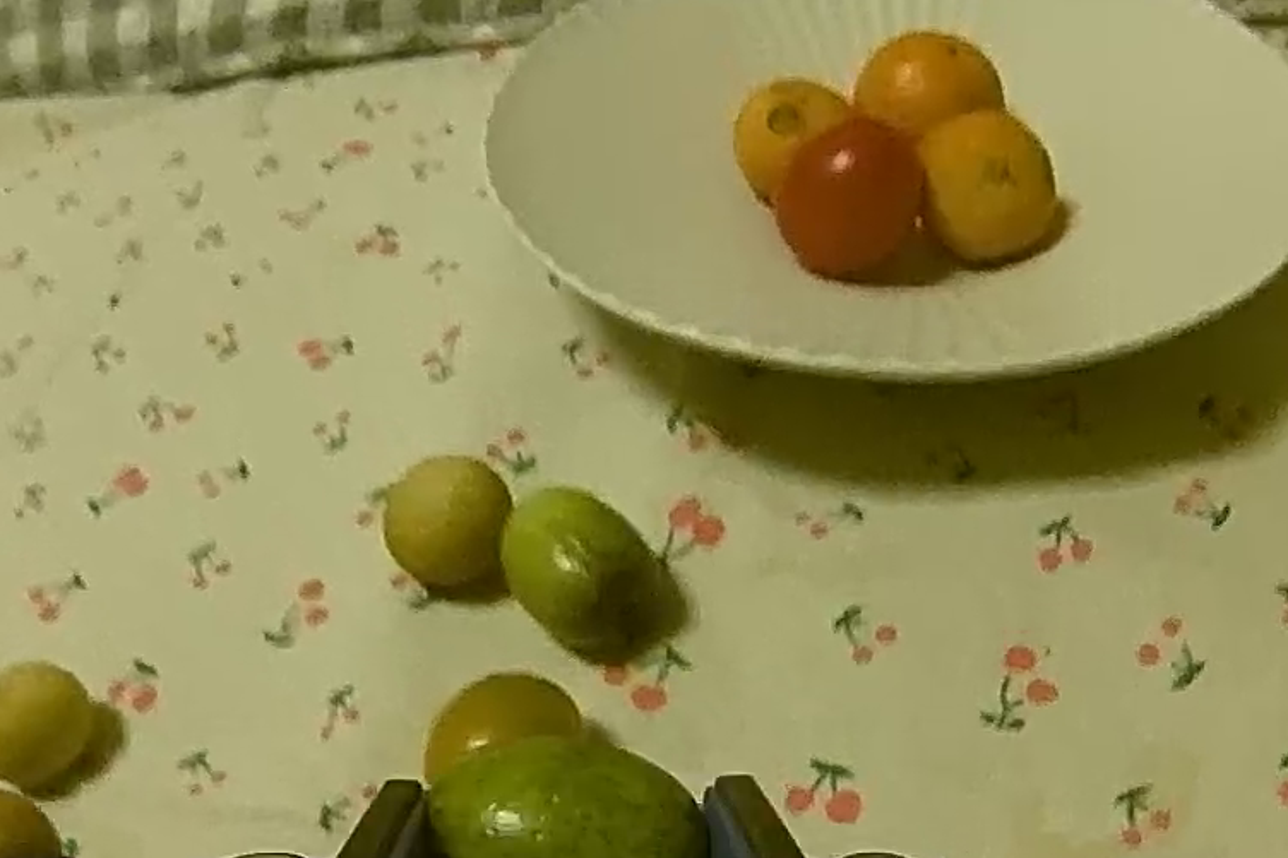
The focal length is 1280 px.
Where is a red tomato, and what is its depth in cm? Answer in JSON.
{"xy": [848, 197], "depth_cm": 28.1}
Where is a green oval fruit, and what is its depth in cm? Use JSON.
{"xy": [571, 840], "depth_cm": 12.6}
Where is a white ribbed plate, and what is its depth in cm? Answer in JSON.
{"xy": [656, 177], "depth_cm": 32.2}
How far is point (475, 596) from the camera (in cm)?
26.3
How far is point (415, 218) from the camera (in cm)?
36.8
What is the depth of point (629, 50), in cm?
34.6
